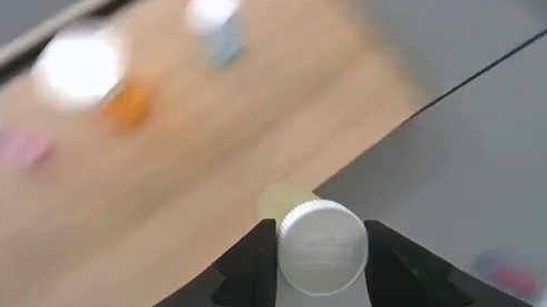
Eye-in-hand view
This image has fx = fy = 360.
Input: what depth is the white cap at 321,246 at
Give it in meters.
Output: It's about 0.093 meters away.
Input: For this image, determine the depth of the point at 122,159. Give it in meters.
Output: I'd estimate 0.265 meters.
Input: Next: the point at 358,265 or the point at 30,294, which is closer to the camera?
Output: That's the point at 358,265.
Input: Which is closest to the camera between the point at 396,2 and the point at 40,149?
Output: The point at 40,149 is closest.
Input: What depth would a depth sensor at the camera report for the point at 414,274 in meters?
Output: 0.068 meters from the camera.
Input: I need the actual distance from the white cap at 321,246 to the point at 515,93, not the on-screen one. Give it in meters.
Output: roughly 0.331 meters
